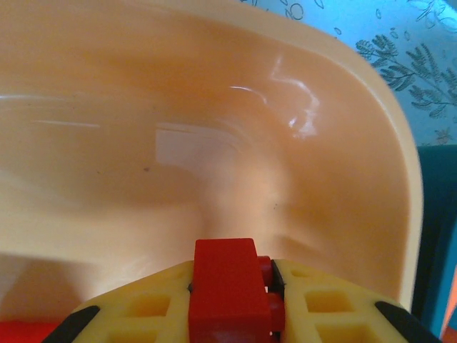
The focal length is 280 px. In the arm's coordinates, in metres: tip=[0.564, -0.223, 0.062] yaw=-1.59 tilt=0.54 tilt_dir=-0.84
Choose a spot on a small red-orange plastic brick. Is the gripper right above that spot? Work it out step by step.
Small red-orange plastic brick: at (229, 309)
Spot straight below the gripper: (206, 243)
Gap right in the image ≈ -0.014 m (measured in the arm's xy plane; from this camera angle, the point appears right of the landing spot)
Gap up in the image ≈ 0.006 m (measured in the arm's xy plane; from this camera angle, the point appears below the landing spot)
Image right, in the arm's axes = (cos(yaw), sin(yaw)) = (cos(-1.59), sin(-1.59)) = (-0.019, -1.000)
Image up, in the arm's axes = (-sin(yaw), cos(yaw)) = (1.000, -0.019)
Move = gap right · image right + gap up · image up = -0.014 · (-0.019, -1.000) + 0.006 · (1.000, -0.019) = (0.006, 0.014) m
New position = tip + move = (0.564, -0.223) + (0.006, 0.014) = (0.570, -0.209) m
Length of the move = √(0.006² + 0.014²) = 0.015 m
Lined up (within 0.02 m)? 0.015 < 0.02, so yes
